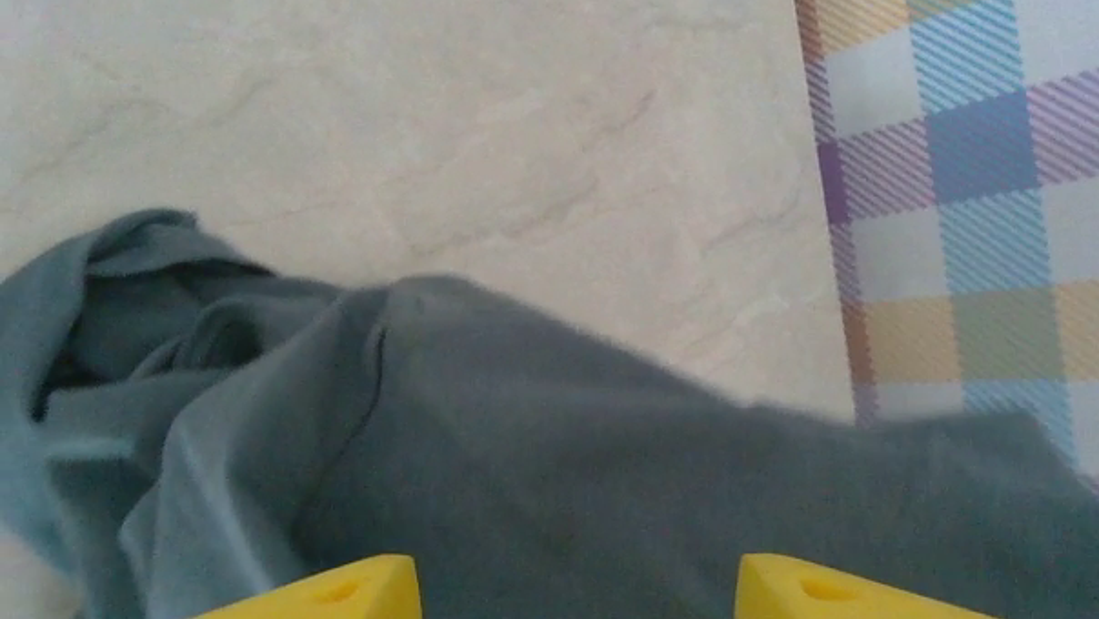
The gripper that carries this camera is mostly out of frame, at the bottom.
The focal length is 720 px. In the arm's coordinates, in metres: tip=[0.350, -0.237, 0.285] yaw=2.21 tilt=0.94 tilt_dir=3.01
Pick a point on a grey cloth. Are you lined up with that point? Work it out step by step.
Grey cloth: pixel (148, 434)
Spot straight below the gripper: (116, 492)
Error right in the image ≈ -0.007 m (as if seen from straight overhead; perspective puts the point's pixel right of the landing spot)
Error up in the image ≈ 0.021 m
Image right, in the arm's axes = (cos(yaw), sin(yaw)) = (cos(2.21), sin(2.21)) = (-0.597, 0.803)
Image up, in the arm's axes = (-sin(yaw), cos(yaw)) = (-0.803, -0.597)
Move = error right × image right + error up × image up = -0.007 × (-0.597, 0.803) + 0.021 × (-0.803, -0.597) = (-0.013, -0.018) m
New position = tip + move = (0.350, -0.237) + (-0.013, -0.018) = (0.337, -0.255) m
Length of the move = √((-0.013)² + (-0.018)²) = 0.022 m
Lined up (within 0.02 m)? 0.022 ≥ 0.02, so no
